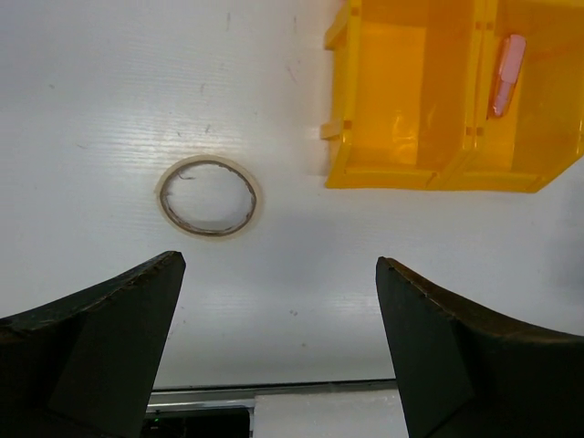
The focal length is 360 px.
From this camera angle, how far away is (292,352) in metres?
0.400

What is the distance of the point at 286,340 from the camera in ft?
1.302

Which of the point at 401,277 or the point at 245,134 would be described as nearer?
the point at 401,277

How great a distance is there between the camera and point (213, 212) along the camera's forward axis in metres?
0.362

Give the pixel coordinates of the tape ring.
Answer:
(210, 196)

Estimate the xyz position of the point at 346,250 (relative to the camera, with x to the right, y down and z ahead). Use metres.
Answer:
(0.059, 0.031, 0.393)

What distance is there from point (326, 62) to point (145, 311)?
32.1cm

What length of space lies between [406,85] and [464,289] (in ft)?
0.809

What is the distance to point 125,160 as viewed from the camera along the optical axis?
34.0 cm

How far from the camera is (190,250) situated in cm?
36.3

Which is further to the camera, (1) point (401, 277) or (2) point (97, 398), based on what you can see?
(1) point (401, 277)

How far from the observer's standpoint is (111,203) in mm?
344

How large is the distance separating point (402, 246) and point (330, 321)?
0.117 meters

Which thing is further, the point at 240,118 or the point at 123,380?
the point at 240,118

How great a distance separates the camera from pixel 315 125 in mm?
367

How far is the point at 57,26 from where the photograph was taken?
0.315 meters

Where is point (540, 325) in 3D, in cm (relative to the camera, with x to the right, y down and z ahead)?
(31.9, 13.2, 45.4)

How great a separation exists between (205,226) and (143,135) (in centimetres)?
10.5
